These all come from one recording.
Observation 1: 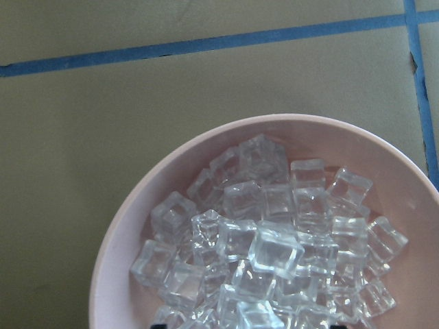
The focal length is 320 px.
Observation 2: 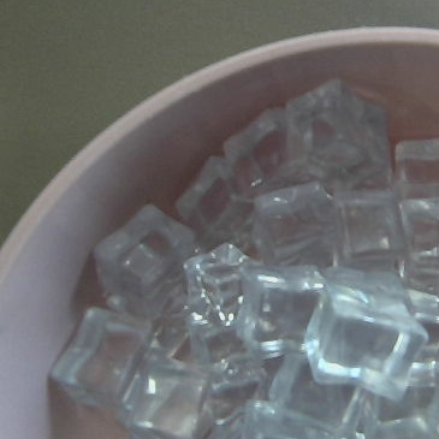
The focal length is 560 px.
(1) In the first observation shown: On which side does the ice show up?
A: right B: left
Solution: B: left
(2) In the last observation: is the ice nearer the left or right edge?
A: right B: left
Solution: A: right
